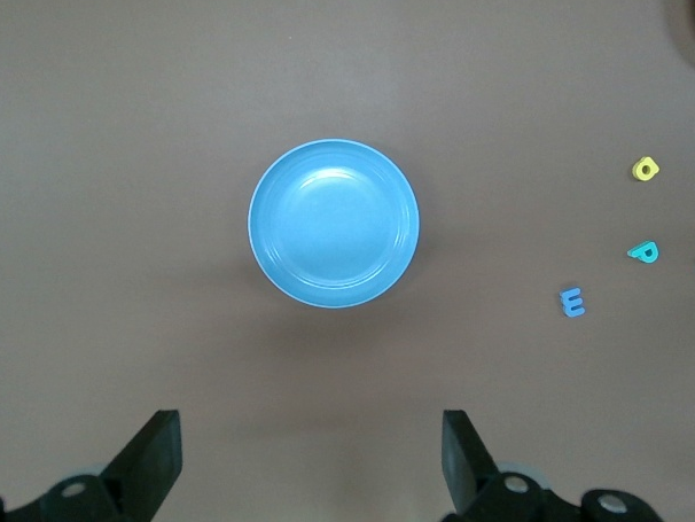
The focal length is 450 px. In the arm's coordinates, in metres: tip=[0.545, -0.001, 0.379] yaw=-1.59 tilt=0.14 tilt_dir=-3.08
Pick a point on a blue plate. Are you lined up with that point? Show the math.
Blue plate: at (333, 217)
Where the gripper would land: (328, 232)
Gap right in the picture ≈ 0.007 m
Gap up in the picture ≈ 0.018 m
Picture right, in the arm's axes = (cos(yaw), sin(yaw)) = (cos(-1.59), sin(-1.59)) = (-0.019, -1.000)
Picture up, in the arm's axes = (-sin(yaw), cos(yaw)) = (1.000, -0.019)
Move = gap right × picture right + gap up × picture up = 0.007 × (-0.019, -1.000) + 0.018 × (1.000, -0.019) = (0.018, -0.007) m
Goal = tip + move = (0.545, -0.001) + (0.018, -0.007) = (0.563, -0.008) m
Distance to move = √(0.018² + (-0.007)²) = 0.019 m
Lined up (within 0.02 m)? 0.019 < 0.02, so yes
